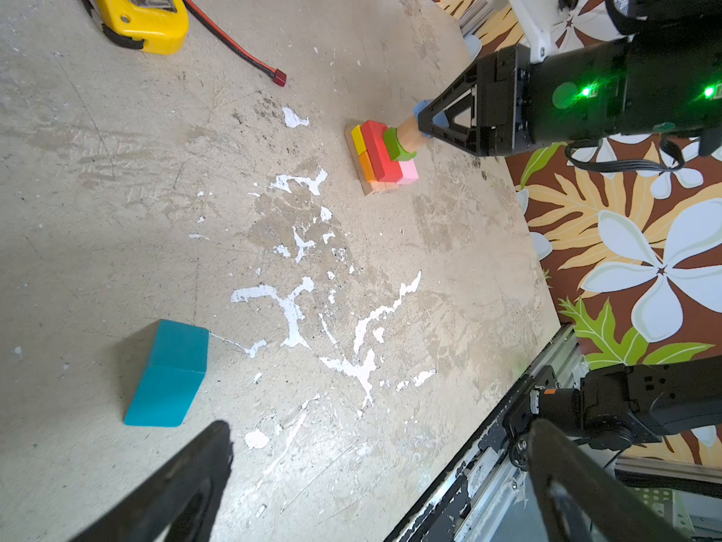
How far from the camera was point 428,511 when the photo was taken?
0.301 metres

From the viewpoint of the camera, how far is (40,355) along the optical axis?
0.563 ft

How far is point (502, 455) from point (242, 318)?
0.376 metres

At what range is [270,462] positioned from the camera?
226mm

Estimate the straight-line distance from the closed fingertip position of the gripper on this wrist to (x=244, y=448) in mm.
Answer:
164

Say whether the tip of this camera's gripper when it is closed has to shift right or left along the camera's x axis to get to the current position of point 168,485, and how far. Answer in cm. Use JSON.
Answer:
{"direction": "left", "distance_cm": 4.7}

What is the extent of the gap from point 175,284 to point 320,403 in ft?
0.459

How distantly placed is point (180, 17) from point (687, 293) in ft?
2.754

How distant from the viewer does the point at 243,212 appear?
258 mm

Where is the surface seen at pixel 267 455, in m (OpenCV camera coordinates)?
(-0.067, 0.124, 0.226)

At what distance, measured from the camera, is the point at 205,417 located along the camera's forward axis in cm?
20.9

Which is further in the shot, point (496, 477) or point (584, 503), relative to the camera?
point (496, 477)

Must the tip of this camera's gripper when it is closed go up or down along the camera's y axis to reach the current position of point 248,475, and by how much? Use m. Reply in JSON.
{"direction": "down", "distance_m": 0.082}

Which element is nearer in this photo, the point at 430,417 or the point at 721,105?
the point at 721,105

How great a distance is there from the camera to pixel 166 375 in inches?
7.11

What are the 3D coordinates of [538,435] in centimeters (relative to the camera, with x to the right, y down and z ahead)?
(5.4, 4.6, 8.9)

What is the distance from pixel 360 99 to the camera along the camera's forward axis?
392 mm

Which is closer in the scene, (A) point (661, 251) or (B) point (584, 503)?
(B) point (584, 503)

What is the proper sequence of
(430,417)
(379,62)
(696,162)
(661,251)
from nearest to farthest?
(430,417), (379,62), (696,162), (661,251)

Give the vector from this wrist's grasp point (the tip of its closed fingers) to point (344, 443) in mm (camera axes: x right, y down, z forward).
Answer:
(-19, 89, 170)

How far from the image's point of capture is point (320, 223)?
304mm

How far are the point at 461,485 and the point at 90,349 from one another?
1.174ft

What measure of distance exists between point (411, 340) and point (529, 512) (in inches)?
11.48

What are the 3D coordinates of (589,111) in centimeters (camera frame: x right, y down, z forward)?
(15.3, -10.0, 19.1)

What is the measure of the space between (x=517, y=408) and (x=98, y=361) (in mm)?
473

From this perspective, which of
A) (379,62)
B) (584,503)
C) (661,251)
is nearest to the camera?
(584,503)

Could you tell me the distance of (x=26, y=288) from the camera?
174mm
